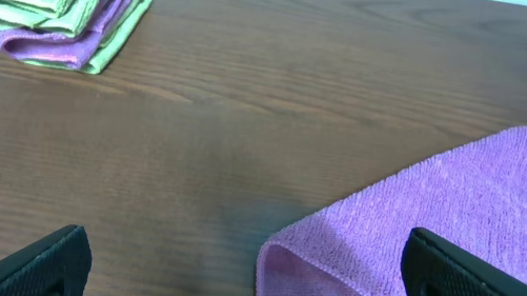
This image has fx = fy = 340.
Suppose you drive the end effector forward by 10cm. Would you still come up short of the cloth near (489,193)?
Yes.
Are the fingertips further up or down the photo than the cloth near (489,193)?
Down.
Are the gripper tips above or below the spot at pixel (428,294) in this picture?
Above.
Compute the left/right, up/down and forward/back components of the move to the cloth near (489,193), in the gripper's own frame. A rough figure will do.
Right 20cm; down 10cm; forward 16cm.
